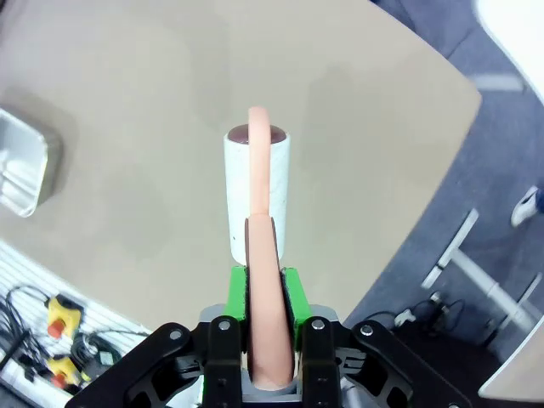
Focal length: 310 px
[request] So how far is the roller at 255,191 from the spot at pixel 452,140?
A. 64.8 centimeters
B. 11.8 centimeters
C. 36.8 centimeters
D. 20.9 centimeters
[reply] C
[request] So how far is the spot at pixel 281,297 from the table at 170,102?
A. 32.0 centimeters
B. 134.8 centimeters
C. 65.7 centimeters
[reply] A
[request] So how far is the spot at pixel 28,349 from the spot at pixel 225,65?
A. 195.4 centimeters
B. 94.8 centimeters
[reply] B
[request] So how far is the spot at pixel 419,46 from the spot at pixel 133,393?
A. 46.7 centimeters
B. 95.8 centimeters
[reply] A
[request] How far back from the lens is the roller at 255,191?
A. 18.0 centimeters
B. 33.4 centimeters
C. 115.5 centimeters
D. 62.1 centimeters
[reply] A
